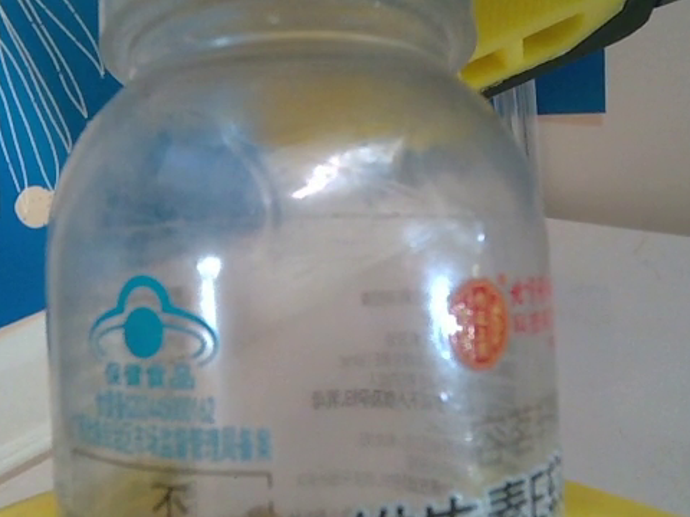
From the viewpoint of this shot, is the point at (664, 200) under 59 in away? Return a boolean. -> True
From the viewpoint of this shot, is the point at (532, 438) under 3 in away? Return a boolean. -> True
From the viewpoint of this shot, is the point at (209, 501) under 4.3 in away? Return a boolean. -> True
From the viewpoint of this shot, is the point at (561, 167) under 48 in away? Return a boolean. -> True
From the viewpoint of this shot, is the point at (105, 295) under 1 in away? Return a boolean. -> False
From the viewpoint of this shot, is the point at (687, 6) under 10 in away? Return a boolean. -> False
